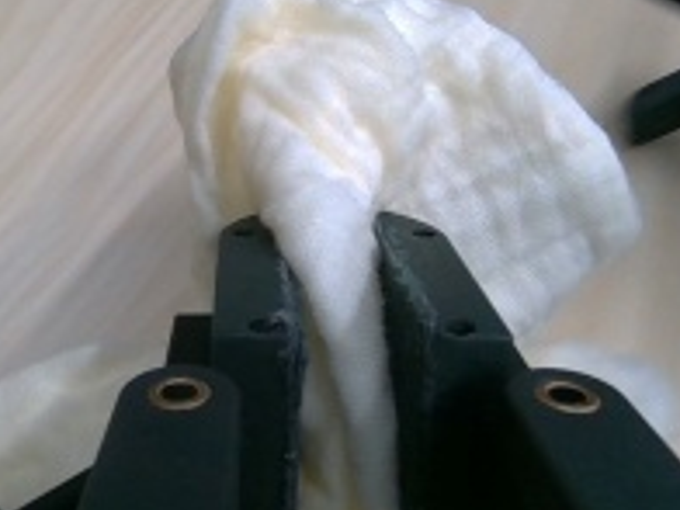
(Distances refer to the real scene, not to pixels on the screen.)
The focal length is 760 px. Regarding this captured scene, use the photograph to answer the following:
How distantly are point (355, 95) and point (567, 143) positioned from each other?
36 mm

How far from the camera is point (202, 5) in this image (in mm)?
266

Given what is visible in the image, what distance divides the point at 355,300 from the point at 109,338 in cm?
10.8

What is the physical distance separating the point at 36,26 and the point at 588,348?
0.650 feet

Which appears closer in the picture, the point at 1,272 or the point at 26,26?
the point at 1,272

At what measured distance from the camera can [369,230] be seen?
0.10 m

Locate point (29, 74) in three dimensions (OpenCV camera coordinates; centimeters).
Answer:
(-9.6, -5.6, 22.1)

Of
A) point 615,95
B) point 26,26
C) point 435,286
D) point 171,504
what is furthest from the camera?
point 615,95

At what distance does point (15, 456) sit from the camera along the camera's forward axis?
0.15 meters

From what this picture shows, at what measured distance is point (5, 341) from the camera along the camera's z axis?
172 mm

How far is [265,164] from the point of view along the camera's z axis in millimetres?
101

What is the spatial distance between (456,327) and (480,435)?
0.44 inches

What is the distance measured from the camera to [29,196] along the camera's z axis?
19.7 centimetres

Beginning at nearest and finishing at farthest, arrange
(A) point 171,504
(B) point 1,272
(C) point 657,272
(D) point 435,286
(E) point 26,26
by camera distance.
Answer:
(A) point 171,504, (D) point 435,286, (B) point 1,272, (E) point 26,26, (C) point 657,272

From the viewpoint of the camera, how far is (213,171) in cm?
11.3

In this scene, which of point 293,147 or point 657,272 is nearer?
point 293,147

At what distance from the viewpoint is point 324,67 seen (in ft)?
0.37

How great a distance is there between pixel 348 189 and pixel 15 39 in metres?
0.18

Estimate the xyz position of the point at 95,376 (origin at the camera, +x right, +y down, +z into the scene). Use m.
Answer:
(-0.056, 0.028, 0.168)

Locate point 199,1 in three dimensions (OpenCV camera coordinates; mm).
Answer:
(-51, -92, 266)

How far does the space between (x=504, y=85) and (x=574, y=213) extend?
0.93 inches

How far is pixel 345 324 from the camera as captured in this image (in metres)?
0.09
